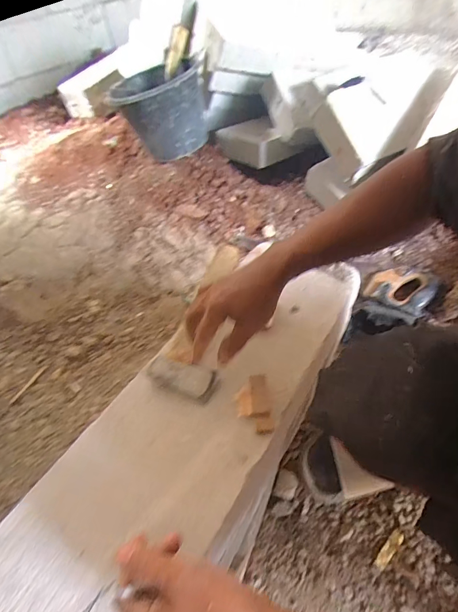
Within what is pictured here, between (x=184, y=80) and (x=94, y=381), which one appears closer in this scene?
(x=94, y=381)

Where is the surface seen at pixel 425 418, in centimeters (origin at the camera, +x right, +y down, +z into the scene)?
(13.0, 7.4, 22.3)

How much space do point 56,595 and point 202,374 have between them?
9.76 inches

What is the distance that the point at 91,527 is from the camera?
0.333 metres

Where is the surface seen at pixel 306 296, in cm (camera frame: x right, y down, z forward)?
(12.0, -1.5, 52.3)

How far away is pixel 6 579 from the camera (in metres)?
0.314

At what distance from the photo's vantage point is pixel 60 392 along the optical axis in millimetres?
705

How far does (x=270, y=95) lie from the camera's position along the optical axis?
1060 mm

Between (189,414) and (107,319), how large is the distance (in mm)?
507

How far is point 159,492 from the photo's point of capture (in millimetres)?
349

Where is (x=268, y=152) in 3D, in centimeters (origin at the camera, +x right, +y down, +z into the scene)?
(12.0, -46.7, 102.7)

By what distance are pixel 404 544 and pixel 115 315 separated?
0.722 metres

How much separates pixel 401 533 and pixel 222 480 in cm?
33.0

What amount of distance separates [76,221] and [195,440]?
870 mm

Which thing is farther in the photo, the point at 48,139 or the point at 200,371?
the point at 48,139

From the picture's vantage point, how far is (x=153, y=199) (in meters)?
0.990

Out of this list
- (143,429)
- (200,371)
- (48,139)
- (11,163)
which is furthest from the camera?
(48,139)

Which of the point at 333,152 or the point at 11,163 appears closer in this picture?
the point at 333,152

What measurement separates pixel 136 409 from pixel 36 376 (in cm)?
44.7

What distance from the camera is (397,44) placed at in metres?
2.065

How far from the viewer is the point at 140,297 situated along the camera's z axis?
2.877ft

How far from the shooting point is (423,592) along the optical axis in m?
0.455

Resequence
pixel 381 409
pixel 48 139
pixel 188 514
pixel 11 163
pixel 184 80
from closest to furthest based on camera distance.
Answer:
pixel 381 409 < pixel 188 514 < pixel 184 80 < pixel 11 163 < pixel 48 139
